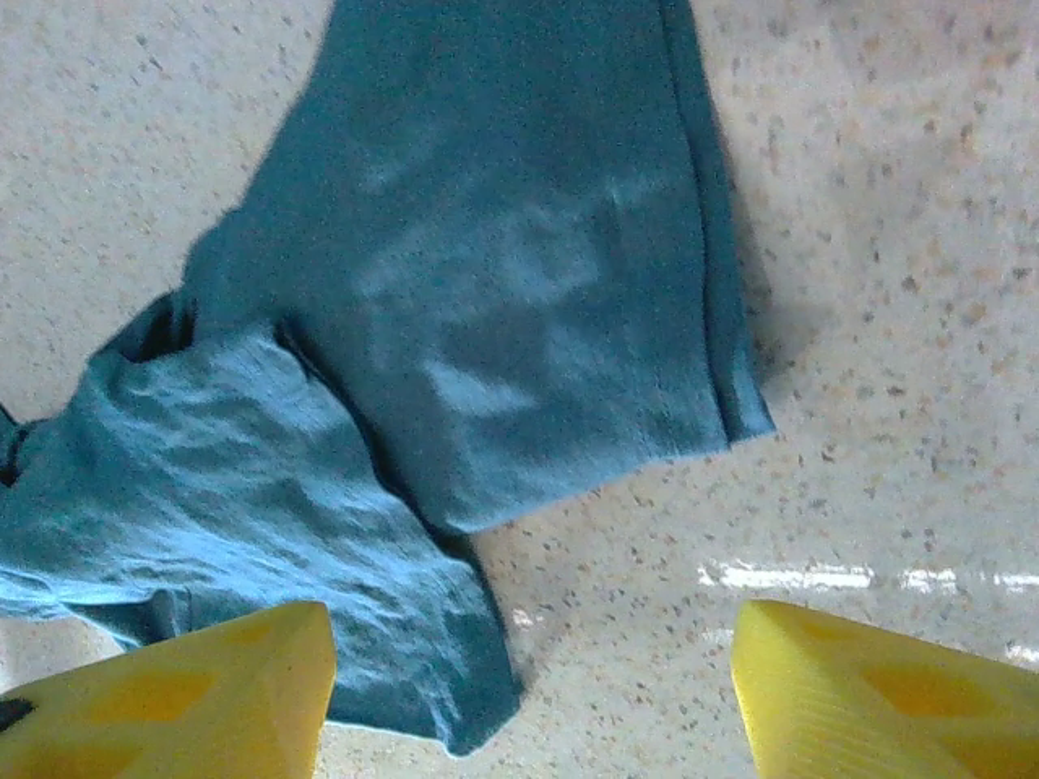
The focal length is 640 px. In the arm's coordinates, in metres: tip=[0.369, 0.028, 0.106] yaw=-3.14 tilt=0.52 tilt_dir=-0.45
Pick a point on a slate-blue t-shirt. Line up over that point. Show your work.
Slate-blue t-shirt: pixel (502, 276)
Where the gripper would land: (671, 468)
Gap right in the image ≈ -0.048 m
Gap up in the image ≈ 0.046 m
Image right, in the arm's axes = (cos(yaw), sin(yaw)) = (cos(-3.14), sin(-3.14)) = (-1.000, -0.002)
Image up, in the arm's axes = (-sin(yaw), cos(yaw)) = (0.002, -1.000)
Move = gap right · image right + gap up · image up = -0.048 · (-1.000, -0.002) + 0.046 · (0.002, -1.000) = (0.048, -0.046) m
New position = tip + move = (0.369, 0.028) + (0.048, -0.046) = (0.417, -0.018) m
Distance to move = √(0.048² + (-0.046)²) = 0.066 m
Already lined up (within 0.02 m)? 0.066 ≥ 0.02, so no
